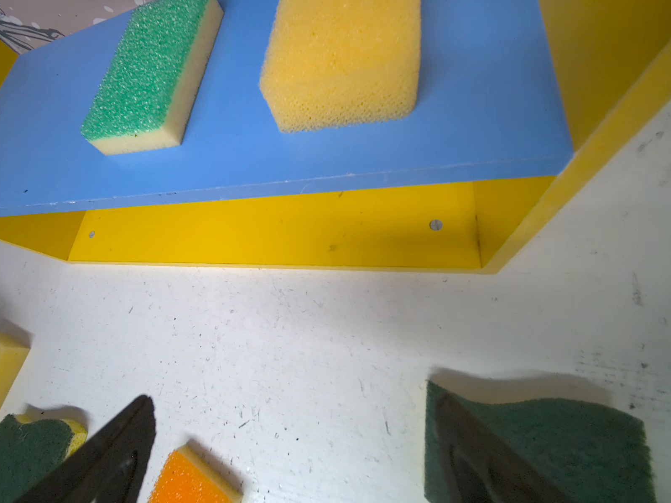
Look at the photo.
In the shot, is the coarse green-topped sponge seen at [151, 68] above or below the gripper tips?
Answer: above
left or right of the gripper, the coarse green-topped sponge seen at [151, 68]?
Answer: left
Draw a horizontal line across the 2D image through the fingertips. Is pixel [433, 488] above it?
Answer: no
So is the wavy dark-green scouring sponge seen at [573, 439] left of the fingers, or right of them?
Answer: right
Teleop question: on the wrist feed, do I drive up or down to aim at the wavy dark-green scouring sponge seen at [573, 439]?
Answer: down
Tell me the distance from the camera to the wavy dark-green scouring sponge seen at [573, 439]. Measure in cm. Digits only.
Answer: 16.2
